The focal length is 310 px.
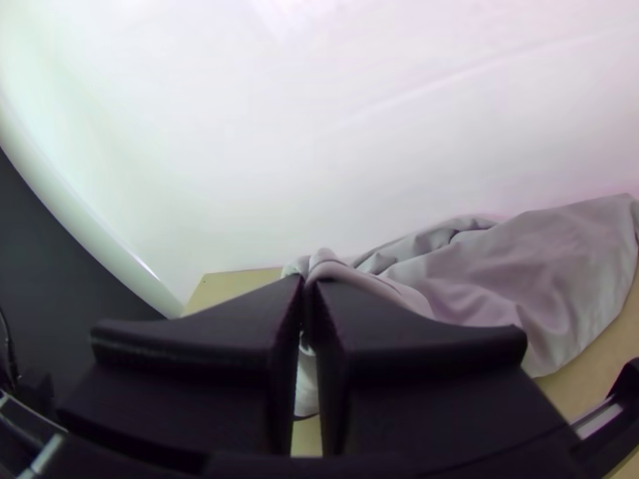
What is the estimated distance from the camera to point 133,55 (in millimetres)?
341

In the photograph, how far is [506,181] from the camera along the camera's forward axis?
336mm

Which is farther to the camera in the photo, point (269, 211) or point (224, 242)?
point (224, 242)

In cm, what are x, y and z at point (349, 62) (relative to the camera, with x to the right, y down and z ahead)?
(3.4, -19.3, 29.3)

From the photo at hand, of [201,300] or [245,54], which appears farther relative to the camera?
[201,300]

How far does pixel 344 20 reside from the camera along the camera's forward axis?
0.842ft

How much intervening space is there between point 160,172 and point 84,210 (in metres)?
0.602

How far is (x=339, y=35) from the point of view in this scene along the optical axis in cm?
27.1

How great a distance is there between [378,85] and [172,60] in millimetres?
289

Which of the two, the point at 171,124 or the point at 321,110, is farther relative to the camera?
the point at 171,124

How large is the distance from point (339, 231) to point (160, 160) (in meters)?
0.363

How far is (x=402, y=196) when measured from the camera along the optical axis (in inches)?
16.29

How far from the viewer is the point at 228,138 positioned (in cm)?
42.9

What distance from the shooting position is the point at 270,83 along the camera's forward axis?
13.41 inches

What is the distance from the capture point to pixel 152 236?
761 millimetres

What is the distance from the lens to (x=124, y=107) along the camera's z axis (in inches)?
16.90

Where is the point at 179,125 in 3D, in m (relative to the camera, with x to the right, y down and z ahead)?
(-0.227, -0.181, 0.433)

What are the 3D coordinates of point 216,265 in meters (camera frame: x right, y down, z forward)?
(-0.261, 0.071, 0.752)

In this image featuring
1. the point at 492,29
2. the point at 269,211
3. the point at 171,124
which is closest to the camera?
the point at 492,29

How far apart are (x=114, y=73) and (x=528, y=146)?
2.078ft

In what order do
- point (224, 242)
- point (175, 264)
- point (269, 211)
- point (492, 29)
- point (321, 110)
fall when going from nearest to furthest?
point (492, 29)
point (321, 110)
point (269, 211)
point (224, 242)
point (175, 264)

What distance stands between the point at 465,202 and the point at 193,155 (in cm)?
43.8

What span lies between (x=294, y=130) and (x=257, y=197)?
6.30 inches
